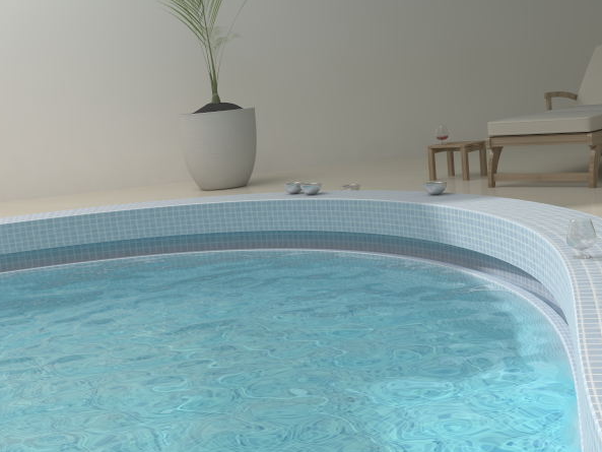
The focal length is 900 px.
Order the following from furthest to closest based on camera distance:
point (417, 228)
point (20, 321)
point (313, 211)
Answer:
point (313, 211), point (417, 228), point (20, 321)

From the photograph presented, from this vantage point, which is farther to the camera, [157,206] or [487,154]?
[487,154]

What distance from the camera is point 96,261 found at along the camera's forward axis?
19.9 ft

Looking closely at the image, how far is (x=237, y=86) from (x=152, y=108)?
2.67 feet

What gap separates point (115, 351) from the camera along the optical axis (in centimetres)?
380

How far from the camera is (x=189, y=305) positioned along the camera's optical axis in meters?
4.55

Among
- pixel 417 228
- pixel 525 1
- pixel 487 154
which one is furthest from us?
pixel 525 1

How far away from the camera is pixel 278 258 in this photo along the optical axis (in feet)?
18.3

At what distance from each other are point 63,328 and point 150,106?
436cm

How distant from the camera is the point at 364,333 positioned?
12.3 ft

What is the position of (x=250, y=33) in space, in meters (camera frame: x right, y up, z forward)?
(-0.48, 1.80, 8.42)

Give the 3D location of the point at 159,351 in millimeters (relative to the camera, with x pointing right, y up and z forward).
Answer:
(-591, -527, 3743)

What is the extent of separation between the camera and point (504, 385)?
9.79 ft

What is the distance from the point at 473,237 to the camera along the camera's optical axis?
15.0ft

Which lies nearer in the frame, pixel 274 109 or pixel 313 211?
pixel 313 211

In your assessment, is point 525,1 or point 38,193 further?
point 525,1

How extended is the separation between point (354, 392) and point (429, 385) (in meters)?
0.25

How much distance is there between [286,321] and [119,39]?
4948 millimetres

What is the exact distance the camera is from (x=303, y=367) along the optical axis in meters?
3.36

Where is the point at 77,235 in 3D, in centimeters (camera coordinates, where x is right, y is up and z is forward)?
(-151, -6, 603)

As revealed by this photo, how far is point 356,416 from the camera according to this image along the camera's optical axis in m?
2.82

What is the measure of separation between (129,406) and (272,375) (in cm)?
54

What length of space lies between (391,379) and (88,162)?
5765 mm
